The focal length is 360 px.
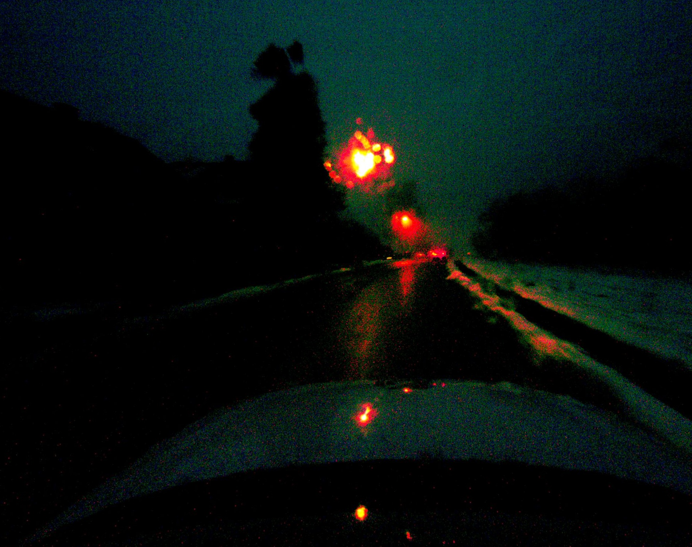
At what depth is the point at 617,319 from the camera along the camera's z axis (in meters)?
5.26

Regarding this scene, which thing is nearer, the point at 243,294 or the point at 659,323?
the point at 659,323

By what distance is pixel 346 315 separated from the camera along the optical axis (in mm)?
7836

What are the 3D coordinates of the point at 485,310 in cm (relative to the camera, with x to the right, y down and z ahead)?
(297, 79, 732)

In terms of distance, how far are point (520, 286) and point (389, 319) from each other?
16.6ft

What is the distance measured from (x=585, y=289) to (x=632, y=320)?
4689mm

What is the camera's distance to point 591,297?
305 inches

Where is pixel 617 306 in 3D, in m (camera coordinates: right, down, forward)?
(5.13, 0.64, 6.14)

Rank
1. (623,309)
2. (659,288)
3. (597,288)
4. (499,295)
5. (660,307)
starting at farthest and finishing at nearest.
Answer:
(659,288), (597,288), (499,295), (660,307), (623,309)

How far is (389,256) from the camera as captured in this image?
164 ft

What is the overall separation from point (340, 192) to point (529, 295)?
28.7 m

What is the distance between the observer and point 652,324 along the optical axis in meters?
4.82

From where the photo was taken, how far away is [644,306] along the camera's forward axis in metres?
6.01

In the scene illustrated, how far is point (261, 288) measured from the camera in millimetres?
12999

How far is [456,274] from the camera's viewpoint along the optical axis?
15.9 metres

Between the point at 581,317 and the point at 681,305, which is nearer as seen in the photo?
the point at 581,317

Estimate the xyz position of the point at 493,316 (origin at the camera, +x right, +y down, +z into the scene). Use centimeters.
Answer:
(291, 85, 678)

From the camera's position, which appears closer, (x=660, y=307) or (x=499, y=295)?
(x=660, y=307)

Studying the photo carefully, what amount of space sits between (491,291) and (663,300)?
155 inches

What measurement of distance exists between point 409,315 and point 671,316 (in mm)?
4585

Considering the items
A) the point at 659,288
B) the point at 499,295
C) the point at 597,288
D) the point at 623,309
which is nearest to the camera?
the point at 623,309

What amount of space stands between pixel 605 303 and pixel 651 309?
2.42ft

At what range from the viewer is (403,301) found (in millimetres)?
9559
